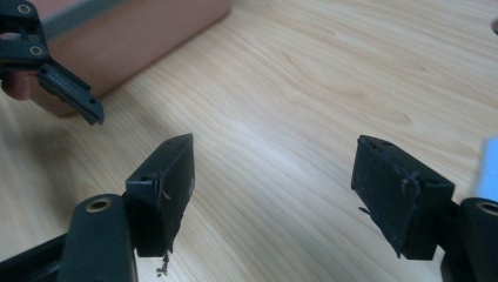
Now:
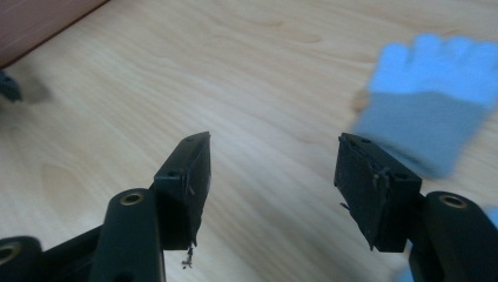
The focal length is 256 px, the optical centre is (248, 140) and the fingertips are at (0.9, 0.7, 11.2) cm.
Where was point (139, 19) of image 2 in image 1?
[209, 71]
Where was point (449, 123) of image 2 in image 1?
out of view
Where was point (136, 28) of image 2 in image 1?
[207, 83]
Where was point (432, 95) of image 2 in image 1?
out of view
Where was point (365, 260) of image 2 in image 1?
out of view
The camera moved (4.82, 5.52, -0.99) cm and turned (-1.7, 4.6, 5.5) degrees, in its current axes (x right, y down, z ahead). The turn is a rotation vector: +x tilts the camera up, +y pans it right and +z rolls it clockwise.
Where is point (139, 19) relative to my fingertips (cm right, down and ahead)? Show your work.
In image 1: (209, 71)
Lens distortion: small
Without the rotation = (209, 71) rotated by (1.7, -4.6, -5.5) degrees = (180, 67)
Disparity in y = 67 - 19 = 48 px
Pixels from centre = 67 - 140 = -73 px
Depth = (focal length * move down - pixels from centre * move ahead) / disparity = (256 * 5.52 - (-73) * (-0.99)) / 48 = (1413.12 - 72.27) / 48 = 1340.85 / 48 = 27.9 cm
Right of the camera ≈ -12.0 cm
Down from the camera ≈ -13.3 cm
Offset = (right, down, depth) - fingertips = (-12.0, -13.3, 27.9) - (0.9, 0.7, 11.2) = (-12.9, -14.0, 16.7) cm
Between the fingers? no
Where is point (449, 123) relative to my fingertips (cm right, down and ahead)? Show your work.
In image 1: out of view, so can't triangulate
Estimated depth ≈ 15.3 cm
Right of the camera = (x - centre x) * depth / focal length = (449 - 248) * 15.3 / 256 = 12.0 cm
Down from the camera = (y - centre y) * depth / focal length = (123 - 140) * 15.3 / 256 = -1.0 cm
Offset = (right, down, depth) - fingertips = (12.0, -1.0, 15.3) - (0.9, 0.7, 11.2) = (11.1, -1.7, 4.1) cm
Between the fingers? no
